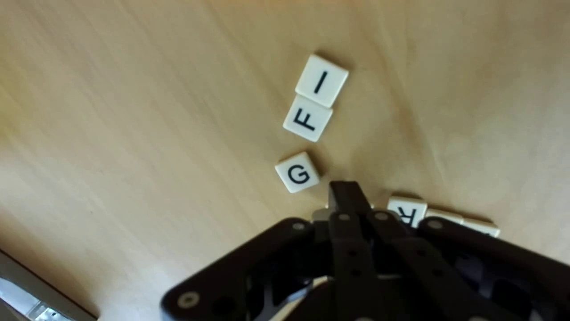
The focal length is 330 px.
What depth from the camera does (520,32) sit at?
12.8 centimetres

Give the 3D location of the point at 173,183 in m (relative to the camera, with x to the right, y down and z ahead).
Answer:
(-0.067, 0.012, 0.192)

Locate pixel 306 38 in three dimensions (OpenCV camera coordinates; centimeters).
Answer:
(0.8, -5.4, 14.2)

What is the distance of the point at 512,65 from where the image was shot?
13.4 cm

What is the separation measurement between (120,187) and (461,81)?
19.4 centimetres

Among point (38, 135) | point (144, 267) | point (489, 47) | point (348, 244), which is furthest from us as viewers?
point (144, 267)

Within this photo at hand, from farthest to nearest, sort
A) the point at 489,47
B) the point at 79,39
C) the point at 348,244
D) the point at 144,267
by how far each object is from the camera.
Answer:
the point at 144,267 > the point at 79,39 > the point at 489,47 > the point at 348,244

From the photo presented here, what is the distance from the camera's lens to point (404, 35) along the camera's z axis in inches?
5.34

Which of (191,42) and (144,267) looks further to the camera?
(144,267)

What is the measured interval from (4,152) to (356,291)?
0.23 metres

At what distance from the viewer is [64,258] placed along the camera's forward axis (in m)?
0.24

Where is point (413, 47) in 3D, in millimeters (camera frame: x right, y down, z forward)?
(53, -49, 137)

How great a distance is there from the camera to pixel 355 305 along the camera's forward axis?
7.4cm

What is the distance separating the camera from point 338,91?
14.6 centimetres

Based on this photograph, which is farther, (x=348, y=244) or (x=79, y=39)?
(x=79, y=39)

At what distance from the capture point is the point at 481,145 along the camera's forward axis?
0.498 feet

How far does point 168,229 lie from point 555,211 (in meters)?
0.22

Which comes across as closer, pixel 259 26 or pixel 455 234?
pixel 455 234

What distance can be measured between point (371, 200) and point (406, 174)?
0.92 inches

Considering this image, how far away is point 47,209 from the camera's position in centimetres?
22.2

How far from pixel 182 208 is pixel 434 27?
16.4 cm

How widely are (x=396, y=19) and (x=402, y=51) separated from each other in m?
0.01

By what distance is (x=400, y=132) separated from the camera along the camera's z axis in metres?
0.15
